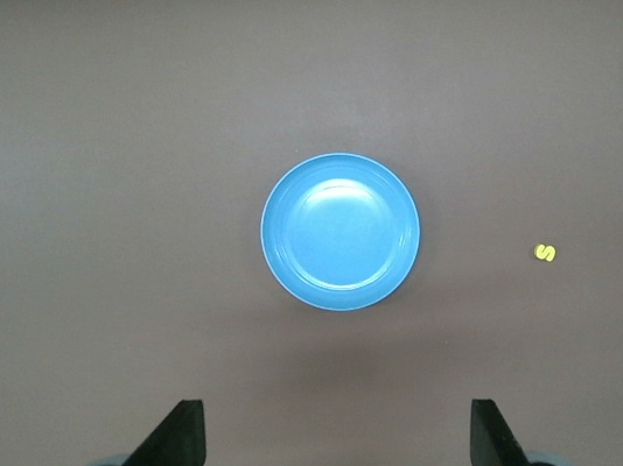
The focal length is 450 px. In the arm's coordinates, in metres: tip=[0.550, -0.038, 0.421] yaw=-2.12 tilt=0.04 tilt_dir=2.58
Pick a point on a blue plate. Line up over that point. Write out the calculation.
Blue plate: pixel (338, 225)
Going straight down, the gripper lands at: (360, 246)
Gap right in the image ≈ -0.028 m
Gap up in the image ≈ 0.028 m
Image right, in the arm's axes = (cos(yaw), sin(yaw)) = (cos(-2.12), sin(-2.12)) = (-0.522, -0.853)
Image up, in the arm's axes = (-sin(yaw), cos(yaw)) = (0.853, -0.522)
Move = gap right × image right + gap up × image up = -0.028 × (-0.522, -0.853) + 0.028 × (0.853, -0.522) = (0.038, 0.009) m
Goal = tip + move = (0.550, -0.038) + (0.038, 0.009) = (0.588, -0.029) m
Length of the move = √(0.038² + 0.009²) = 0.039 m
Lined up before moving (within 0.02 m)? 0.039 ≥ 0.02, so no
